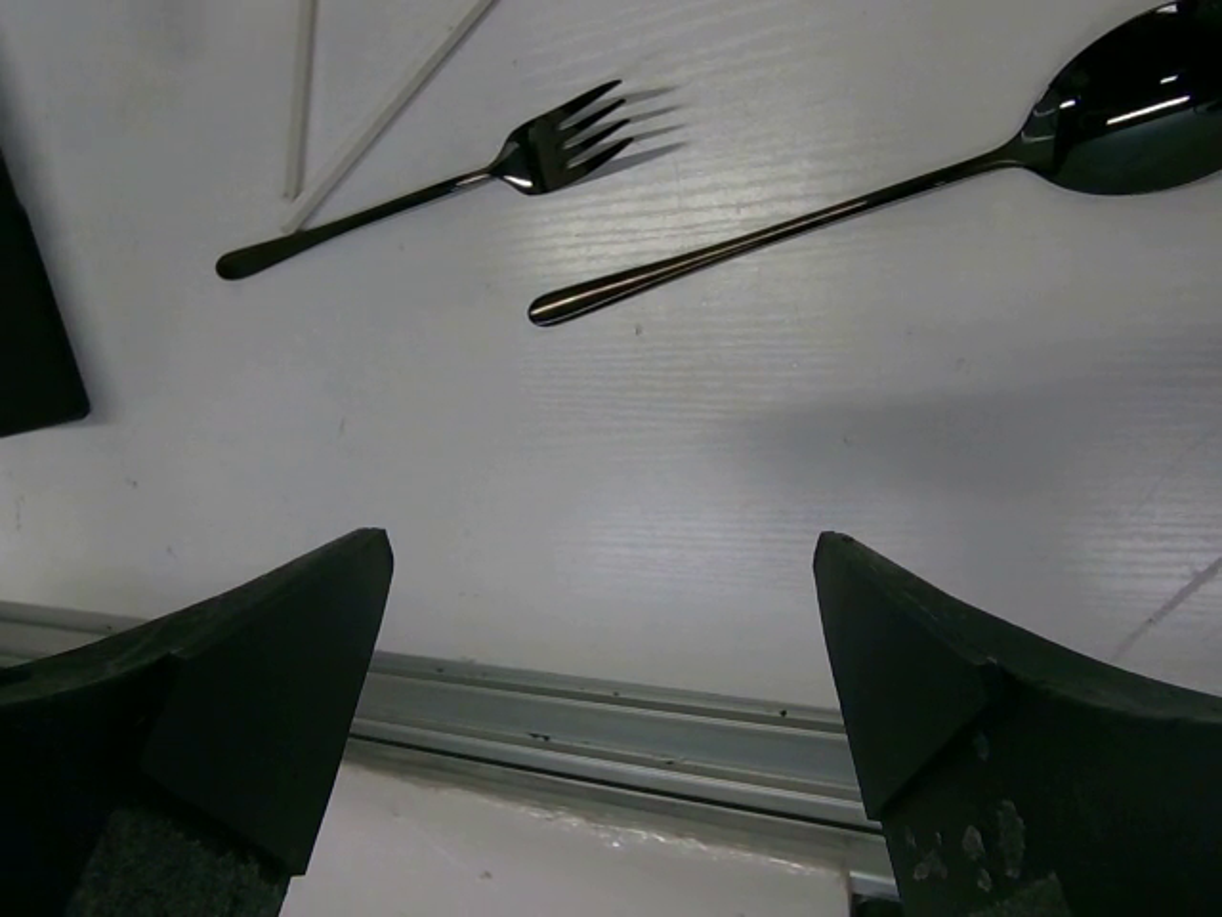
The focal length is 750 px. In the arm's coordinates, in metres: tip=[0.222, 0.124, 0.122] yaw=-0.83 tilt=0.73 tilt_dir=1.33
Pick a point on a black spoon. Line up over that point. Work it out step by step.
Black spoon: at (1123, 111)
Going straight down, the gripper lands at: (761, 427)
Offset right in the picture ≈ 0.085 m
Offset up in the picture ≈ 0.087 m
Picture right, in the arm's axes = (cos(yaw), sin(yaw)) = (cos(-0.83), sin(-0.83)) = (0.675, -0.738)
Picture up, in the arm's axes = (-sin(yaw), cos(yaw)) = (0.738, 0.675)
Move = offset right × picture right + offset up × picture up = 0.085 × (0.675, -0.738) + 0.087 × (0.738, 0.675) = (0.122, -0.004) m
New position = tip + move = (0.222, 0.124) + (0.122, -0.004) = (0.344, 0.120) m
Length of the move = √(0.122² + (-0.004)²) = 0.122 m
Lined up before the move (within 0.02 m)? 0.122 ≥ 0.02, so no
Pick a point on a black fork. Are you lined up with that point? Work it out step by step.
Black fork: at (478, 172)
Going straight down, the gripper lands at: (761, 427)
Offset right in the picture ≈ -0.102 m
Offset up in the picture ≈ 0.081 m
Picture right, in the arm's axes = (cos(yaw), sin(yaw)) = (cos(-0.83), sin(-0.83)) = (0.675, -0.738)
Picture up, in the arm's axes = (-sin(yaw), cos(yaw)) = (0.738, 0.675)
Move = offset right × picture right + offset up × picture up = -0.102 × (0.675, -0.738) + 0.081 × (0.738, 0.675) = (-0.009, 0.130) m
New position = tip + move = (0.222, 0.124) + (-0.009, 0.130) = (0.213, 0.254) m
Length of the move = √((-0.009)² + 0.130²) = 0.130 m
Lined up (within 0.02 m)? 0.130 ≥ 0.02, so no
